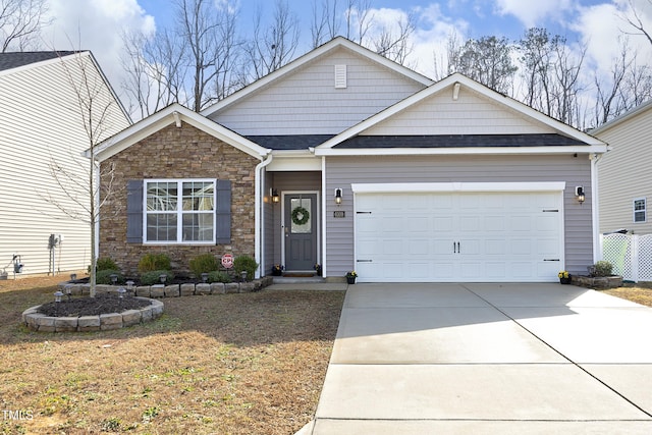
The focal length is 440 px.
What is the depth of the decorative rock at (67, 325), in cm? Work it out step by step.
Edges: (54, 324), (77, 324)
Actual size ≈ 30.9 cm
Size in the image = 77 - 54 = 23 px
Distance = focal length * actual size / size in the image = 440 * 30.9 / 23 = 591.1 cm
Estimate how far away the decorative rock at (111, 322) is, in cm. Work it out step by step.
Edges: (100, 321), (122, 321)
Actual size ≈ 30.9 cm
Size in the image = 122 - 100 = 22 px
Distance = focal length * actual size / size in the image = 440 * 30.9 / 22 = 618.0 cm
